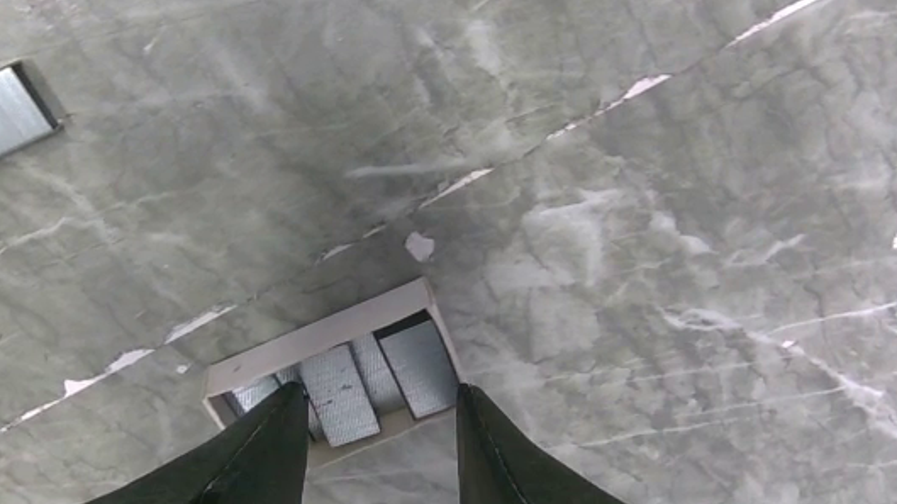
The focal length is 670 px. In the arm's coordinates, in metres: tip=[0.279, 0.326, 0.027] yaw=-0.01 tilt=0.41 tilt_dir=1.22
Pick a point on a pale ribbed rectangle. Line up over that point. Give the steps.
Pale ribbed rectangle: pixel (331, 377)
Spot straight below the gripper: (376, 389)
Offset right in the picture ≈ -0.010 m
Offset up in the picture ≈ 0.005 m
Picture right, in the arm's axes = (cos(yaw), sin(yaw)) = (cos(-0.01), sin(-0.01)) = (1.000, -0.010)
Picture up, in the arm's axes = (-sin(yaw), cos(yaw)) = (0.010, 1.000)
Move = offset right * picture right + offset up * picture up = -0.010 * (1.000, -0.010) + 0.005 * (0.010, 1.000) = (-0.010, 0.005) m
New position = tip + move = (0.279, 0.326) + (-0.010, 0.005) = (0.269, 0.331) m
Distance to move = sqrt((-0.010)^2 + 0.005^2) = 0.011 m
Lined up to begin with (within 0.02 m)? 0.011 < 0.02, so yes
